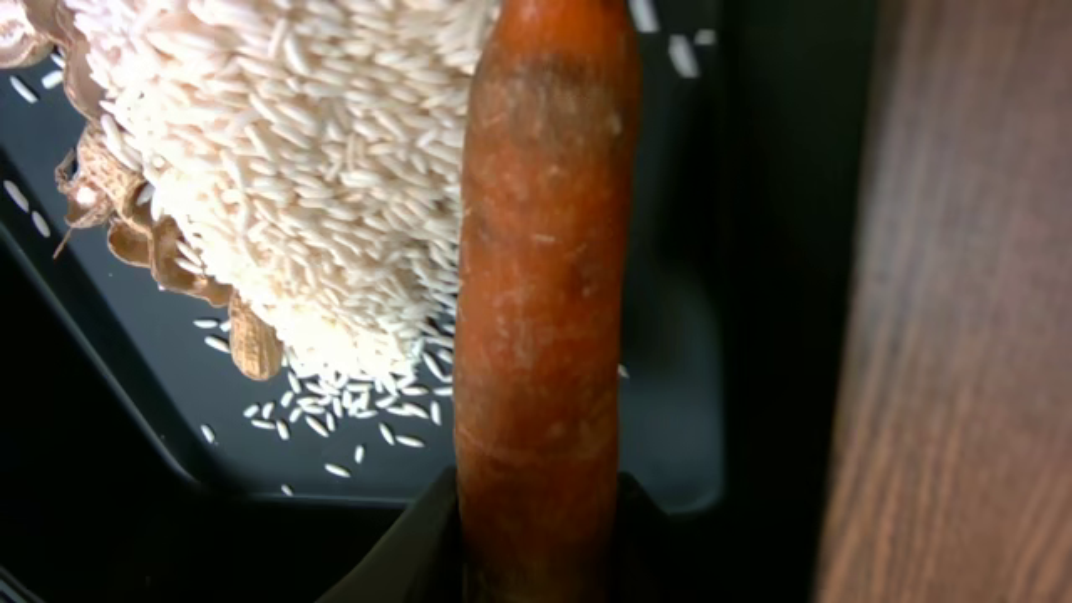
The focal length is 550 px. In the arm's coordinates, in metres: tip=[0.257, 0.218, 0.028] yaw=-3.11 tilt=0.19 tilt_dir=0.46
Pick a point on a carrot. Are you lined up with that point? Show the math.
Carrot: pixel (556, 82)
Going straight down, the gripper lands at: (560, 372)
Error right in the picture: about 0.002 m
Error up in the picture: about 0.068 m
Picture right, in the arm's axes = (cos(yaw), sin(yaw)) = (cos(-3.11), sin(-3.11)) = (-1.000, -0.032)
Picture up, in the arm's axes = (-sin(yaw), cos(yaw)) = (0.032, -1.000)
Move = error right * picture right + error up * picture up = 0.002 * (-1.000, -0.032) + 0.068 * (0.032, -1.000) = (0.000, -0.068) m
New position = tip + move = (0.257, 0.218) + (0.000, -0.068) = (0.257, 0.150) m
Distance to move = sqrt(0.000^2 + (-0.068)^2) = 0.068 m
Lined up (within 0.02 m)? 0.068 >= 0.02, so no
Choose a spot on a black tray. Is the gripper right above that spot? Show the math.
Black tray: pixel (180, 386)
Going straight down, the gripper lands at: (560, 372)
Error right in the picture: about -0.106 m
Error up in the picture: about -0.021 m
Picture right, in the arm's axes = (cos(yaw), sin(yaw)) = (cos(-3.11), sin(-3.11)) = (-1.000, -0.032)
Picture up, in the arm's axes = (-sin(yaw), cos(yaw)) = (0.032, -1.000)
Move = error right * picture right + error up * picture up = -0.106 * (-1.000, -0.032) + (-0.021) * (0.032, -1.000) = (0.105, 0.024) m
New position = tip + move = (0.257, 0.218) + (0.105, 0.024) = (0.362, 0.242) m
Distance to move = sqrt(0.105^2 + 0.024^2) = 0.108 m
Lined up (within 0.02 m)? 0.108 >= 0.02, so no
